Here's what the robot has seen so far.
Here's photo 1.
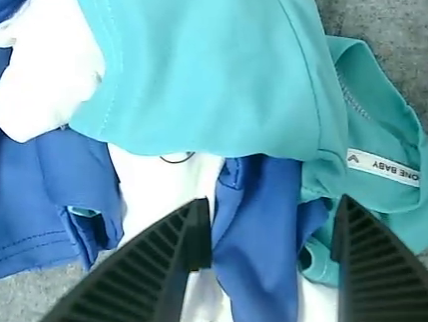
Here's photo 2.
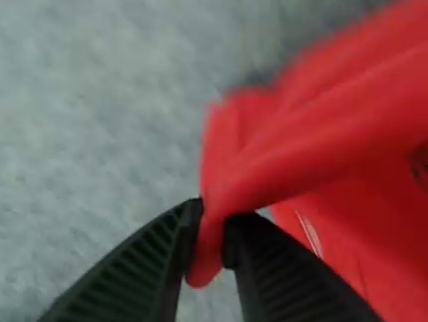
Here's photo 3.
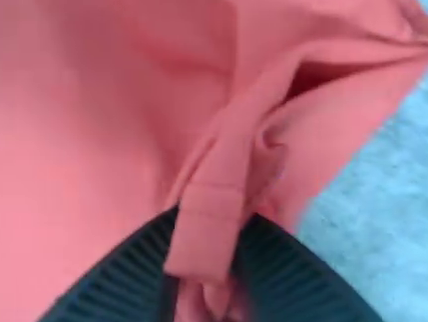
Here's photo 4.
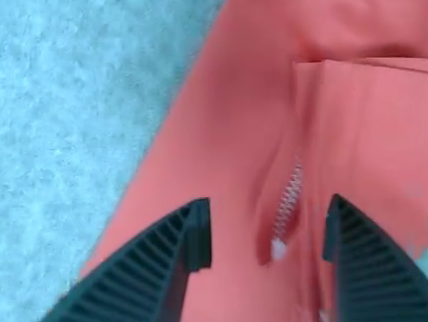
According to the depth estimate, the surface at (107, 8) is 24 cm from the camera.
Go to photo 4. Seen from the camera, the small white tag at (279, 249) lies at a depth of 22 cm.
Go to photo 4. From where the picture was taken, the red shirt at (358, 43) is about 19 cm away.
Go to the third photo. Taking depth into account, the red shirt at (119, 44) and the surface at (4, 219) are 7 cm apart.
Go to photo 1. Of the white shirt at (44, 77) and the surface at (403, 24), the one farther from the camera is the surface at (403, 24).
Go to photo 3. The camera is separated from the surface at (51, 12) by 13 cm.
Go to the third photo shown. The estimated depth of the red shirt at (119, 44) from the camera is 14 cm.
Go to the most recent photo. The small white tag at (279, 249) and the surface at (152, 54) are 12 cm apart.
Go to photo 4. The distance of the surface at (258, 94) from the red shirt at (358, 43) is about 5 cm.
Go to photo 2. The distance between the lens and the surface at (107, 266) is 10 cm.
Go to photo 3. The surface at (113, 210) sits 15 cm from the camera.
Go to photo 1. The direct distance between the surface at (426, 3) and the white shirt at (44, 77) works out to 19 cm.
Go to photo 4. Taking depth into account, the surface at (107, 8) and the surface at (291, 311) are 18 cm apart.
